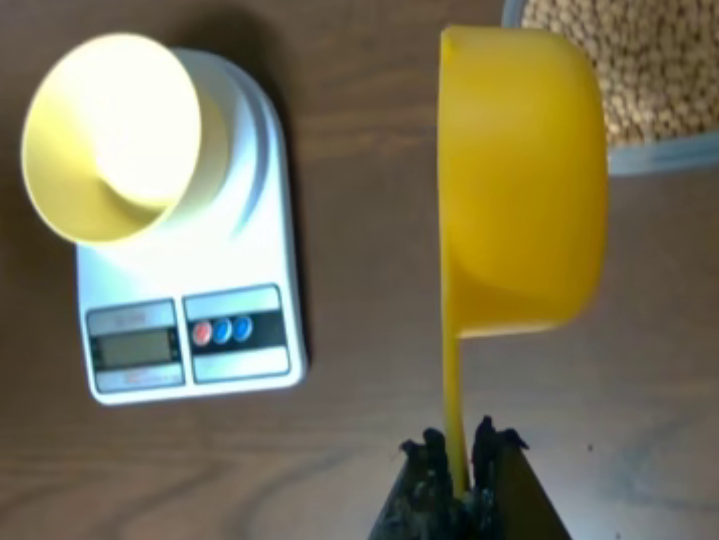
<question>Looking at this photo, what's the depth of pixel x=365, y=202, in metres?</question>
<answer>I'd say 0.409 metres.</answer>
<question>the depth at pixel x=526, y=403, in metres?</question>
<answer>About 0.362 metres from the camera.</answer>
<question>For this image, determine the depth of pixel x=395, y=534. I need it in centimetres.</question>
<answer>I'd say 7.3 centimetres.</answer>
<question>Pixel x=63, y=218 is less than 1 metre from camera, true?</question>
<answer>yep</answer>
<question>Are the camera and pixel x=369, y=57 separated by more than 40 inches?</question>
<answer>nope</answer>
